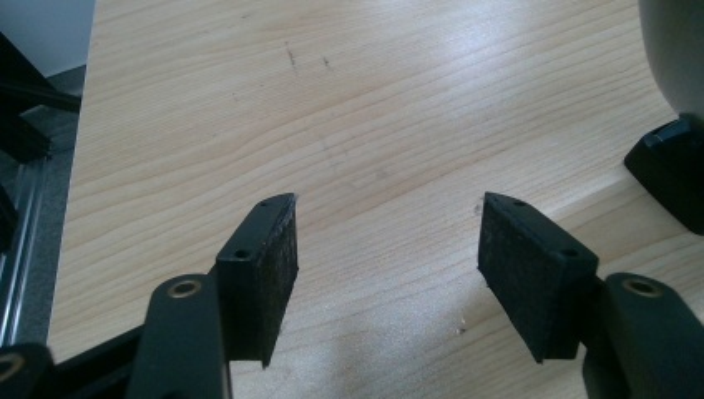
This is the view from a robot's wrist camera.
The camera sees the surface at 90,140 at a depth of twenty-three centimetres.
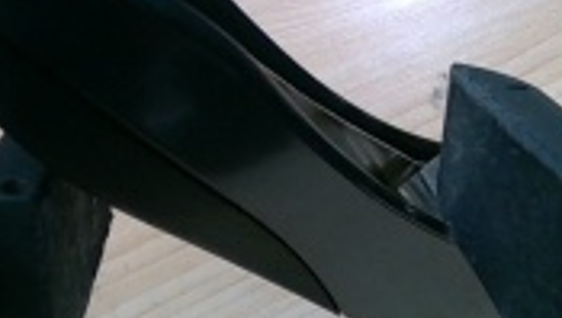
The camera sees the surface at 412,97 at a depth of thirty-three centimetres.
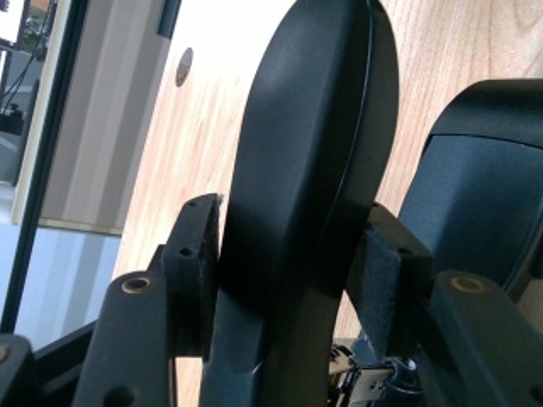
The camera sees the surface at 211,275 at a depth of eight centimetres.
